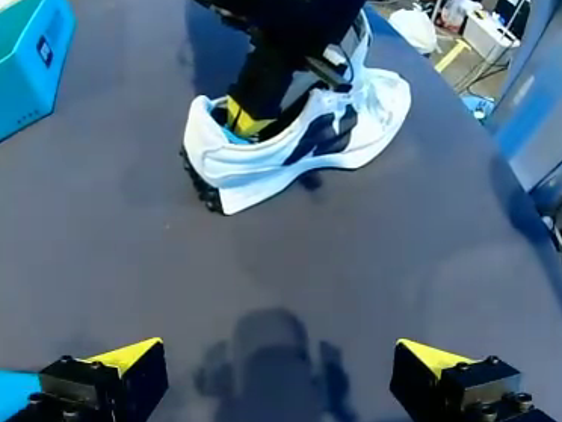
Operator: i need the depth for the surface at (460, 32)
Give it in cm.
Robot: 191.5cm.
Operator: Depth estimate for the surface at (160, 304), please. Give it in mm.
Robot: 290mm.
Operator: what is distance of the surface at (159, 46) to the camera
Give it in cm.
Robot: 48.6cm.
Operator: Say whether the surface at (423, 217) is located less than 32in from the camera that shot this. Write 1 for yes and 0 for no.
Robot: 1
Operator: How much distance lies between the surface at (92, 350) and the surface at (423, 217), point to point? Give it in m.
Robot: 0.388m.
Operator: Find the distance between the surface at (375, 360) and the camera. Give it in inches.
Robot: 10.6in.
